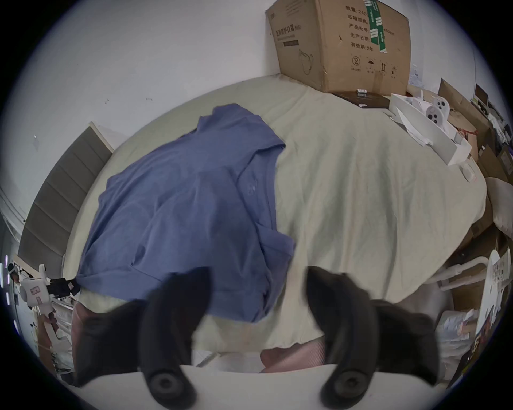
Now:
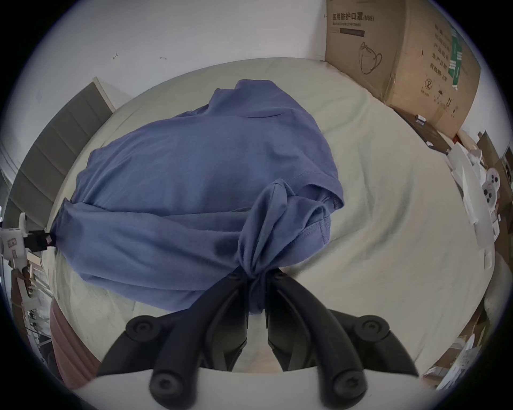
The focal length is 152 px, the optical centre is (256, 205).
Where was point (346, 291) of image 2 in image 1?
[286, 187]
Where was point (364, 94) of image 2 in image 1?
[306, 90]
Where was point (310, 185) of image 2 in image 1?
[255, 147]
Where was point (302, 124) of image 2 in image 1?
[252, 122]
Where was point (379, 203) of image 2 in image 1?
[303, 146]
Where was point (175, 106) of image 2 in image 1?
[172, 133]
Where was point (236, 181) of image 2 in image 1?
[218, 157]
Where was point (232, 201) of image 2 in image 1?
[217, 165]
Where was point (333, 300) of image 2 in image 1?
[278, 193]
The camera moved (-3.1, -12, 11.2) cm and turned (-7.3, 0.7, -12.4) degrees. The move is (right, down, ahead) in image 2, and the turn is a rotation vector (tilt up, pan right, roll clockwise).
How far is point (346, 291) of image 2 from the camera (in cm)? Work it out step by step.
Same point in image 1: (286, 187)
Lens distortion: too large to triangulate
Estimated depth: about 10.5 cm
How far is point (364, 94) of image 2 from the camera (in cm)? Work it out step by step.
Same point in image 1: (306, 90)
Lens distortion: too large to triangulate
Estimated depth: about 28.1 cm
